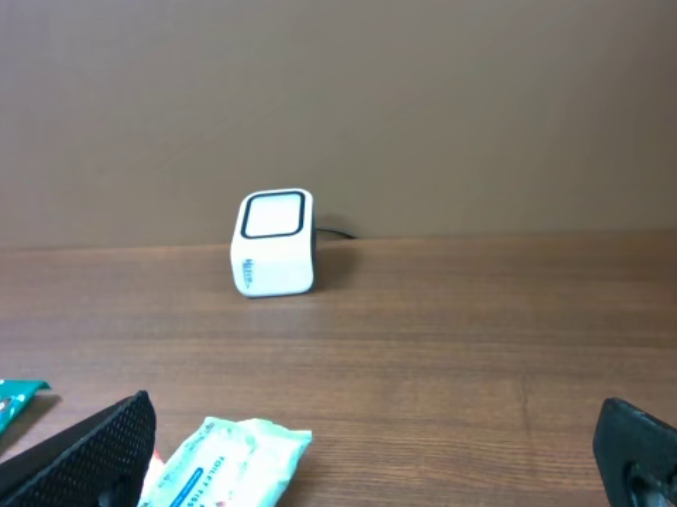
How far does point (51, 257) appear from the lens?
71.2cm

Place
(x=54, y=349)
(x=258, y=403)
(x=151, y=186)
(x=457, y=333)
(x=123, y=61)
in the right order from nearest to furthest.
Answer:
(x=258, y=403), (x=457, y=333), (x=54, y=349), (x=123, y=61), (x=151, y=186)

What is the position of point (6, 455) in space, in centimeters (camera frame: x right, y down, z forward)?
(-24.6, 15.1, 36.0)

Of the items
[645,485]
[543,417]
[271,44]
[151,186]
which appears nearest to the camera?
[645,485]

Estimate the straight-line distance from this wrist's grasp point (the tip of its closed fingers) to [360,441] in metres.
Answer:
0.251

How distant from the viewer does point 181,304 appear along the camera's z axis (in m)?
0.536

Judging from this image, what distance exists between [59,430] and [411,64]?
1.635 feet

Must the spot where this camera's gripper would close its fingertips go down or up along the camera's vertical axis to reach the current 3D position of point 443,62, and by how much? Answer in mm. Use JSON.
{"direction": "up", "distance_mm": 258}

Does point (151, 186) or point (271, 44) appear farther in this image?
point (151, 186)

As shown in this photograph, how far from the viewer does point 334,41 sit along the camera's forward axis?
1.759 feet

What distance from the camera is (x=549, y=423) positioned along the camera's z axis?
31.5 cm

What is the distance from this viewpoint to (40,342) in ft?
1.633

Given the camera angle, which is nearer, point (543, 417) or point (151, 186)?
point (543, 417)

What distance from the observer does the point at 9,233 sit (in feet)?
2.441

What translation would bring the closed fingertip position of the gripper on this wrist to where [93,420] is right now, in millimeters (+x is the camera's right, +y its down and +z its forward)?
(-49, -6, -13)

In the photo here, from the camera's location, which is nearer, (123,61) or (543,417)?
(543,417)

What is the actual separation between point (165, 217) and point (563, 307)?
54.3cm

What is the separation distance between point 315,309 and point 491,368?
197mm

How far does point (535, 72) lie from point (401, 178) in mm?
202

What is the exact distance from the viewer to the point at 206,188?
65.1 cm

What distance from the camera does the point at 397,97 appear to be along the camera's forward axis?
0.552m

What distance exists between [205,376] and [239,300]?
129 mm

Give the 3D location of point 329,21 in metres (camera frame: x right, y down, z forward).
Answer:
(-0.009, -0.268, 0.528)

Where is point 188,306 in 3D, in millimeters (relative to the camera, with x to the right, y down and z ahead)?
(-168, 60, 530)

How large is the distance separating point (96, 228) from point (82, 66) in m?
0.231

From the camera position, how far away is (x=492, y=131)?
21.63 inches

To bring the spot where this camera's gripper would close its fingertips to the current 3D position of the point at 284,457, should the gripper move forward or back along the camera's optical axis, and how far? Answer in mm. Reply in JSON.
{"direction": "forward", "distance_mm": 193}
